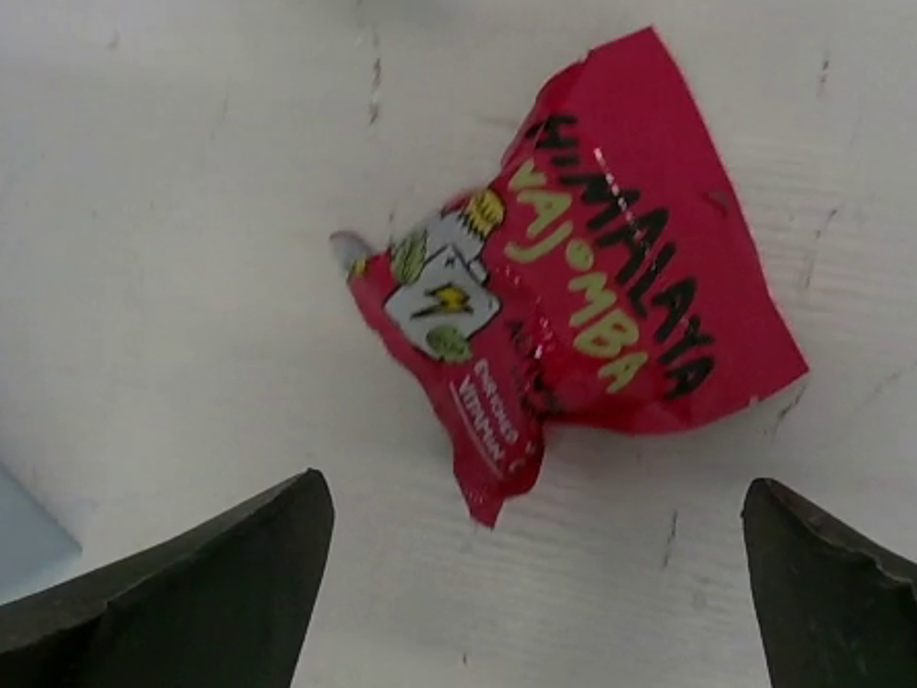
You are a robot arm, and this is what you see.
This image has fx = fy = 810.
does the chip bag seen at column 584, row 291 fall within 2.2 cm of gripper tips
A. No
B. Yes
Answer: A
